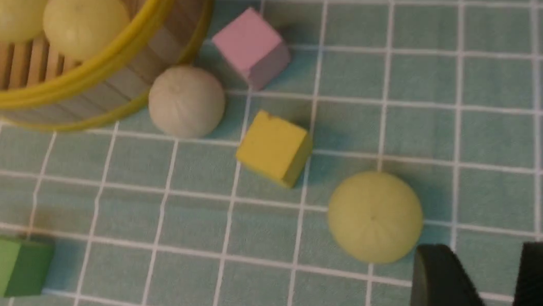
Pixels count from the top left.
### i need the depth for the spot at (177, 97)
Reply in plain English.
The camera sees the spot at (177, 97) at a depth of 30.9 cm.

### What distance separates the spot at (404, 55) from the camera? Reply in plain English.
The spot at (404, 55) has a depth from the camera of 32.6 cm.

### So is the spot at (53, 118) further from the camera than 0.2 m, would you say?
yes

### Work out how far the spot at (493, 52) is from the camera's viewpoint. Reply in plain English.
The distance between the lens and the spot at (493, 52) is 31.3 cm.

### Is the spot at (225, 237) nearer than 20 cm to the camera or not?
no

